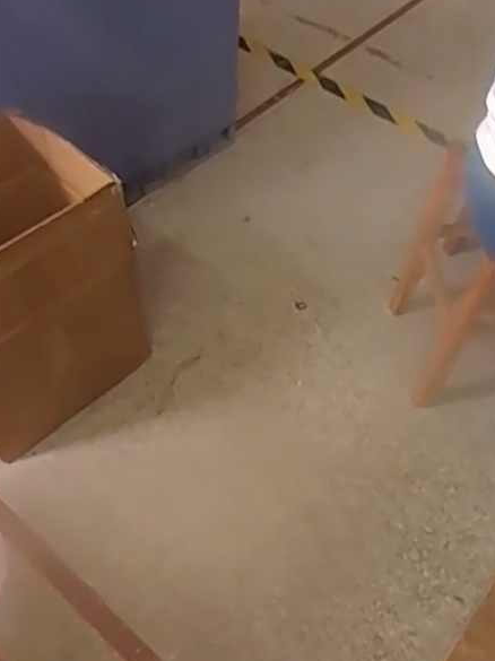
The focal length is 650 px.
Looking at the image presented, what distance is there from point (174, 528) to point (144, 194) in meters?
0.998

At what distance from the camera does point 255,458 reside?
132.7 cm

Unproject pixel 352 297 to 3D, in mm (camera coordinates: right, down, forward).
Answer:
(256, -78, 1596)

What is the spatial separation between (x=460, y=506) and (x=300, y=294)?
61.9cm

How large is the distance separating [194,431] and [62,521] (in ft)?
1.051

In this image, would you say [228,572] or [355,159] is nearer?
[228,572]

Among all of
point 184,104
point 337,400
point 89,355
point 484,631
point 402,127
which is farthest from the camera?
point 402,127

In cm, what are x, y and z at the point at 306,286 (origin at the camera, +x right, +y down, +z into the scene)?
(14.7, -10.7, 161.2)

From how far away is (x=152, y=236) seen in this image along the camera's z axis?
6.016ft

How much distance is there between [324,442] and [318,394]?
124mm

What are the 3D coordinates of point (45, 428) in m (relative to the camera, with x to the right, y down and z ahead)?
(-0.402, 0.198, 1.289)

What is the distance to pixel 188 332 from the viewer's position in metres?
1.513

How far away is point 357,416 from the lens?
139.1 cm

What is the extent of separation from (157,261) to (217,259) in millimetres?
151

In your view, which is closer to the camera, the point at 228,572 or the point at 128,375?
the point at 228,572

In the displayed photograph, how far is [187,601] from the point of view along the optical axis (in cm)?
112.0

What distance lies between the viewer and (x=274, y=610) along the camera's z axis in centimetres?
111.1

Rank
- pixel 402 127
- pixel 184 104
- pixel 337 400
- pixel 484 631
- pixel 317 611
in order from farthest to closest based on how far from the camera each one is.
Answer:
pixel 402 127, pixel 184 104, pixel 337 400, pixel 317 611, pixel 484 631

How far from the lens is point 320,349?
149.6 centimetres

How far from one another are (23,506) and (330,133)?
55.98 inches

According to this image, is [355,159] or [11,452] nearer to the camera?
[11,452]

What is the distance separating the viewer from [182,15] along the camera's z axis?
1603 millimetres

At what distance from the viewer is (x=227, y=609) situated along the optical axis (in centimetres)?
111.1
